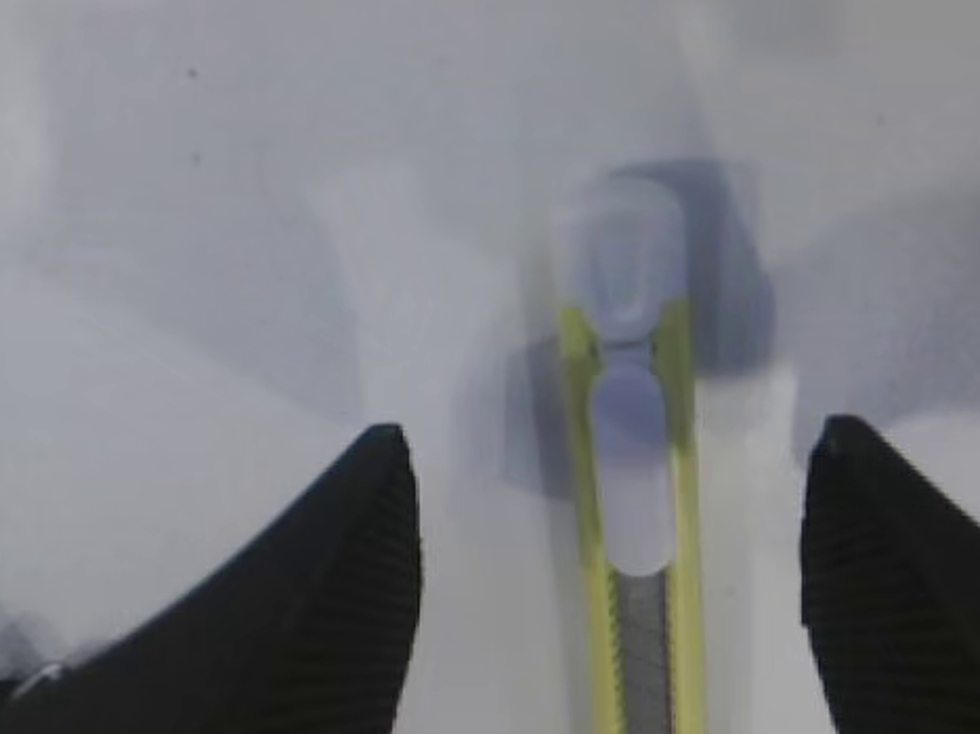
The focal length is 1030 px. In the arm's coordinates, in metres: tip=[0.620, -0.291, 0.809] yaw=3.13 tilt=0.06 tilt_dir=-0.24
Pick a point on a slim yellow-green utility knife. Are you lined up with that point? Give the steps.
Slim yellow-green utility knife: at (634, 613)
Spot straight below the gripper: (603, 450)
Offset right in the image: about 0.003 m
Offset up in the image: about -0.025 m
Image right, in the arm's axes = (cos(yaw), sin(yaw)) = (cos(3.13), sin(3.13)) = (-1.000, 0.012)
Image up, in the arm's axes = (-sin(yaw), cos(yaw)) = (-0.012, -1.000)
Move = offset right * image right + offset up * image up = 0.003 * (-1.000, 0.012) + (-0.025) * (-0.012, -1.000) = (-0.003, 0.025) m
Target = tip + move = (0.620, -0.291) + (-0.003, 0.025) = (0.617, -0.266) m
Distance to move = sqrt((-0.003)^2 + 0.025^2) = 0.025 m
Lined up (within 0.02 m)? 0.025 >= 0.02, so no
